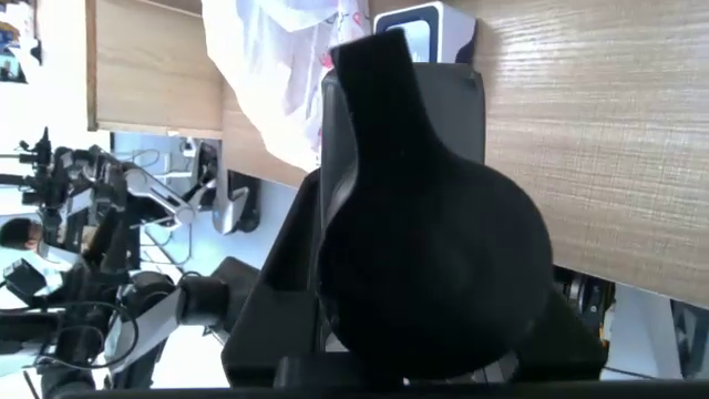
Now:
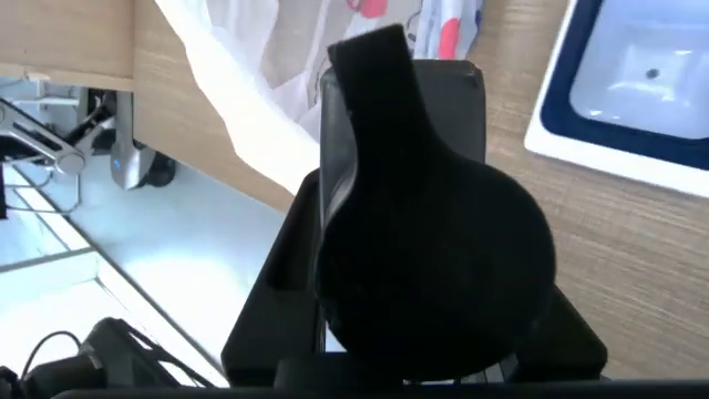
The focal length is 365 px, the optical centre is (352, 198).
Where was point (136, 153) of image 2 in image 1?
[230, 204]
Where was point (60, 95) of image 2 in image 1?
[179, 170]
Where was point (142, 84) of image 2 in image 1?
[226, 131]
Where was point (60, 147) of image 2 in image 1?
[178, 204]
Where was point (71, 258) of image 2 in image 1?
hidden
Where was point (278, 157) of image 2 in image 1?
[280, 139]
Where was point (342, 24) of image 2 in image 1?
[319, 73]
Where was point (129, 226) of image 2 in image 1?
hidden
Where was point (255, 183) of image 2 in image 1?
[285, 173]
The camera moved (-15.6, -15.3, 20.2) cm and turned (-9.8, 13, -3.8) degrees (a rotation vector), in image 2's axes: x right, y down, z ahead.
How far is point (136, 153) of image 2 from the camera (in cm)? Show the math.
In image 1: (230, 204)
Lens distortion: small
Corrected for the turn = (230, 204) rotated by (9.8, -13, 3.8) degrees = (128, 126)
Shift in y = 126 - 153 = -27 px
Pixels from centre = 126 - 198 = -72 px
Depth = (focal length * move down - pixels from centre * move ahead) / shift = (365 * (-15.3) - (-72) * 20.2) / (-27) = (-5584.5 - (-1454.4)) / (-27) = -4130.1 / (-27) = 153.0 cm
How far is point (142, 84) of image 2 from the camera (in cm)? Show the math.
In image 1: (226, 131)
Lens distortion: small
Corrected for the turn = (226, 131) rotated by (9.8, -13, 3.8) degrees = (121, 38)
Shift in y = 38 - 84 = -46 px
Pixels from centre = 38 - 198 = -160 px
Depth = (focal length * move down - pixels from centre * move ahead) / shift = (365 * (-15.3) - (-160) * 20.2) / (-46) = (-5584.5 - (-3232)) / (-46) = -2352.5 / (-46) = 51.1 cm
